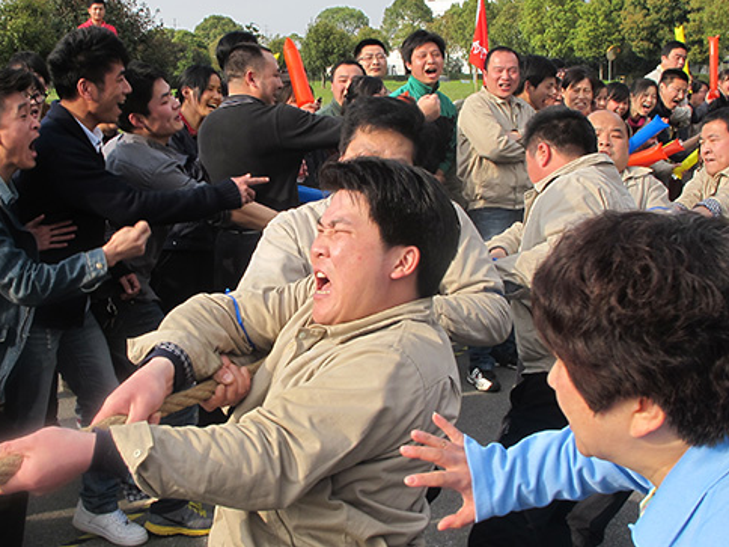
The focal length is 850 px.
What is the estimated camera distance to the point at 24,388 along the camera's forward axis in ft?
11.2

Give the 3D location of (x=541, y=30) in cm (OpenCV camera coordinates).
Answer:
(1627, -2245, 8081)

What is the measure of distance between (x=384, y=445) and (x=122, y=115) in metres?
3.16

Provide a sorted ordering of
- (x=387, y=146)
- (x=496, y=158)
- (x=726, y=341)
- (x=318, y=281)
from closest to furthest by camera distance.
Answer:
(x=726, y=341) < (x=318, y=281) < (x=387, y=146) < (x=496, y=158)

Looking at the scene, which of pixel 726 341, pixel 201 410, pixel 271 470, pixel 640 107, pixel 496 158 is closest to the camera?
pixel 726 341

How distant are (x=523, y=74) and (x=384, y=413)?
590 centimetres

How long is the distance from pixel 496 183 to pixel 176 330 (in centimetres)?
440

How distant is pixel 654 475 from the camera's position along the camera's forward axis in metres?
1.54

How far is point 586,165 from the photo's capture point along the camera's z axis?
365 centimetres

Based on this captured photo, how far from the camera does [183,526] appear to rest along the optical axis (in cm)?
397

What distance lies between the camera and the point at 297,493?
5.68 ft

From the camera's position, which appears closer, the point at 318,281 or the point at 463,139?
the point at 318,281

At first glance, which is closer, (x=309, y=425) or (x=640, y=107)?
(x=309, y=425)

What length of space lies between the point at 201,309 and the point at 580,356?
1.23 metres

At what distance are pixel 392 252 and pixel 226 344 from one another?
0.59m

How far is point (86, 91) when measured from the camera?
3.88 m

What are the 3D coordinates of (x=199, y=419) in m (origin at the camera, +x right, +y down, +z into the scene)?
(-0.86, 0.77, 4.39)

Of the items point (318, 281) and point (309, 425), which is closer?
point (309, 425)

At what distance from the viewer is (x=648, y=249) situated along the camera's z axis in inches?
55.6

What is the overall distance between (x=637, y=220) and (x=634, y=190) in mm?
3986

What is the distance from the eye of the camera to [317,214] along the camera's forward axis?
3.14 metres

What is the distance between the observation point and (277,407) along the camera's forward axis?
182 cm

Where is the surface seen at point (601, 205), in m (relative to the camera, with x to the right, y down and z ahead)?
(0.95, -0.27, 3.51)
